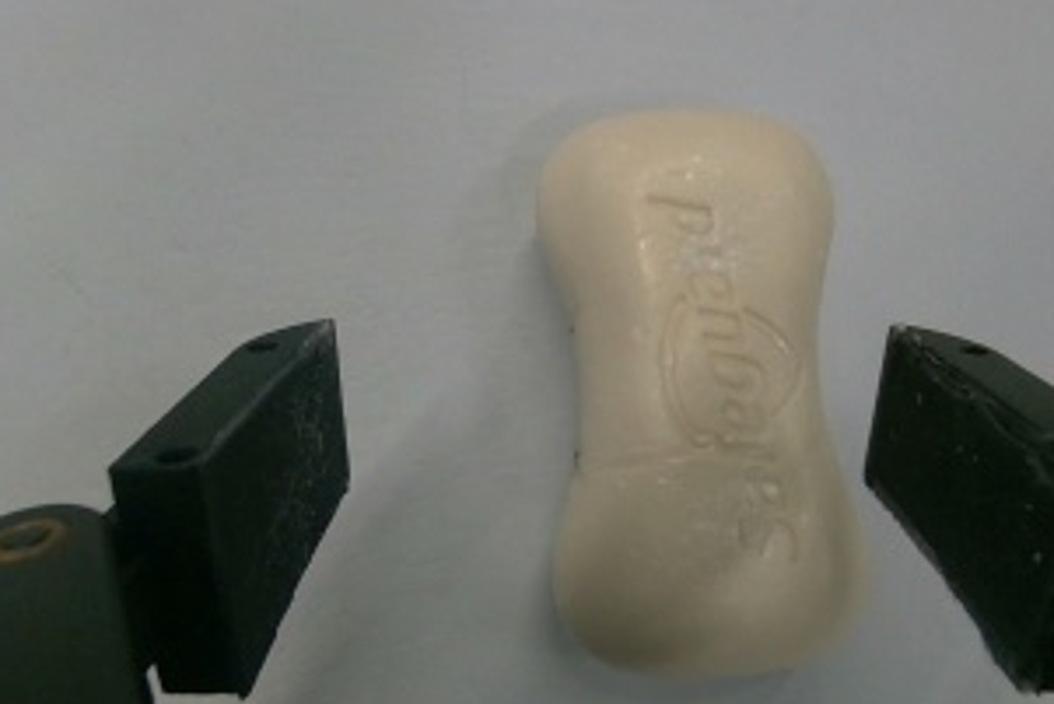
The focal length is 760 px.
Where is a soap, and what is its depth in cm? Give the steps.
Location: (702, 390)
Endpoints: (687, 109), (709, 676)
Size in pixels = √((709 - 687)² + (676 - 109)²) = 567 px
True size ≈ 9.3 cm
Distance from the camera = focal length × true size / size in pixels = 760 × 9.3 / 567 = 12.5 cm
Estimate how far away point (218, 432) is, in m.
0.074
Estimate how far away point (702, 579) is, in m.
0.115
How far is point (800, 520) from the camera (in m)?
0.116
